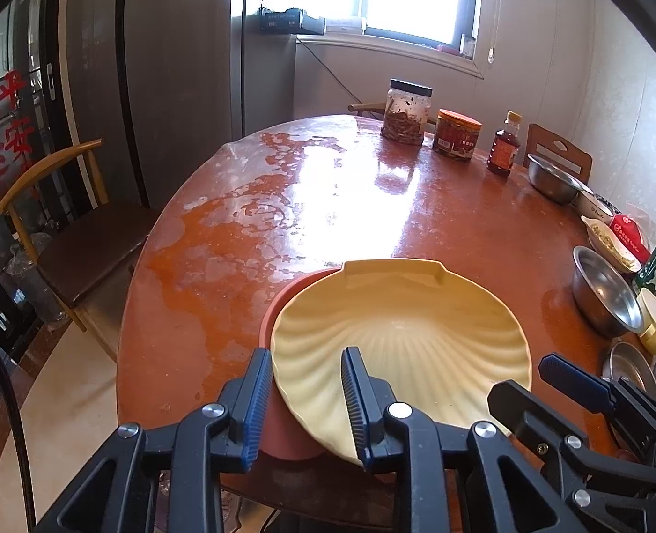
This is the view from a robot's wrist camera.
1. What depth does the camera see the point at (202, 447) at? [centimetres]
5.8 centimetres from the camera.
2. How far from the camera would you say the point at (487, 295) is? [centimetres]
17.2 centimetres or so.
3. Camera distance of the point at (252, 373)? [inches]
3.8 inches or so.
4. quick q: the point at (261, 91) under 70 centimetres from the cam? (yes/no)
no
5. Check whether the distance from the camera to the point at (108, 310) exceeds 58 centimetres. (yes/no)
yes
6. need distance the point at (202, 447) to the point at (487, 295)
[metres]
Best guess: 0.183 metres.
